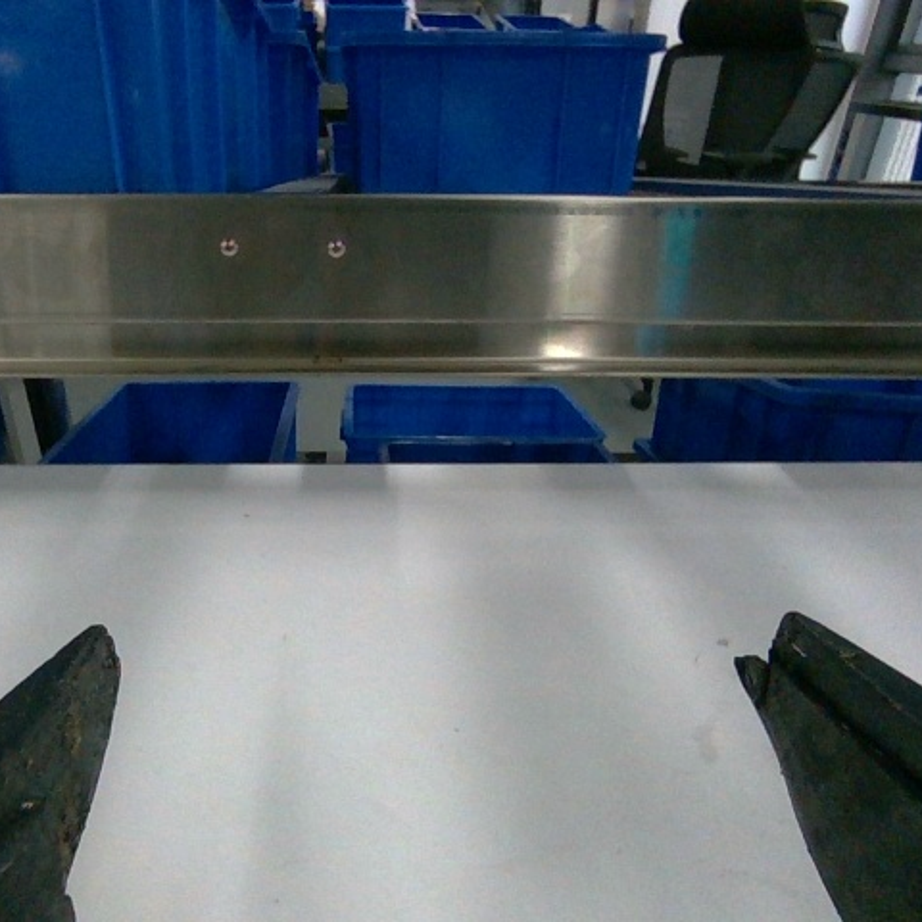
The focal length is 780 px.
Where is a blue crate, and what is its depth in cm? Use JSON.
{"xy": [521, 114], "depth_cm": 85.3}
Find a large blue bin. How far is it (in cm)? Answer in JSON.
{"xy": [709, 421], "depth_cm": 93.4}
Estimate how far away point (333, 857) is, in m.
0.28
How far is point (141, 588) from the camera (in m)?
0.41
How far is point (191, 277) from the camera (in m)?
0.42
